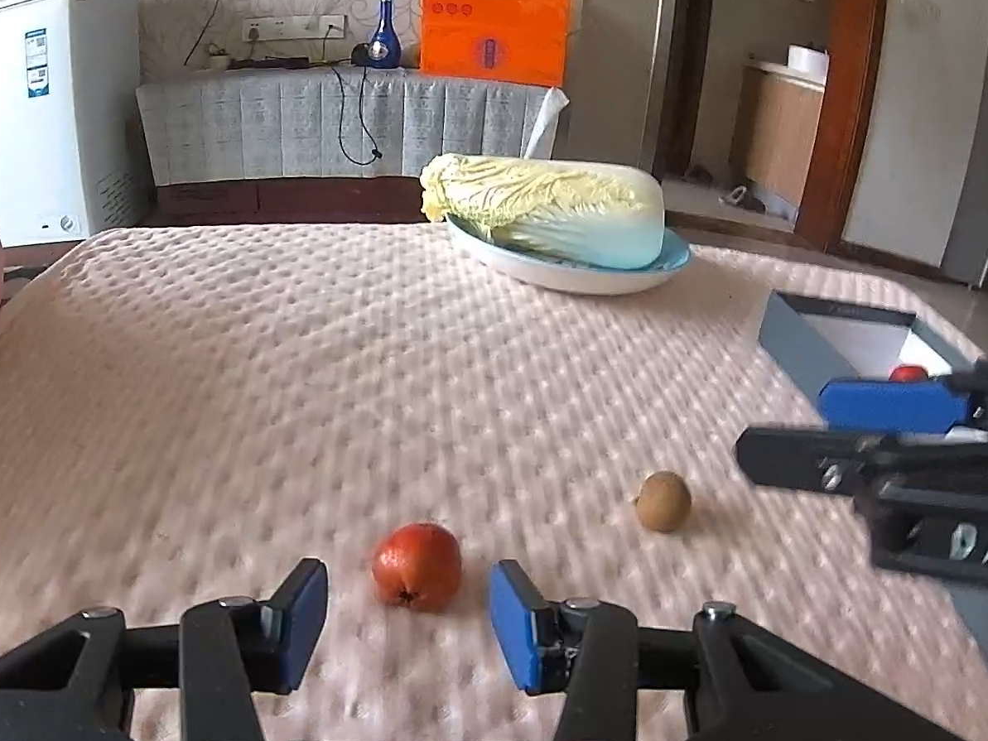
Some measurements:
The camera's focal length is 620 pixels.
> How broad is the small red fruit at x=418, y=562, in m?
around 0.031 m
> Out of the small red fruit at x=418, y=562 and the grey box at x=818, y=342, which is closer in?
the small red fruit
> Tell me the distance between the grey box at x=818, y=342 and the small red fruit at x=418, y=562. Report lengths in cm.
around 30.2 cm
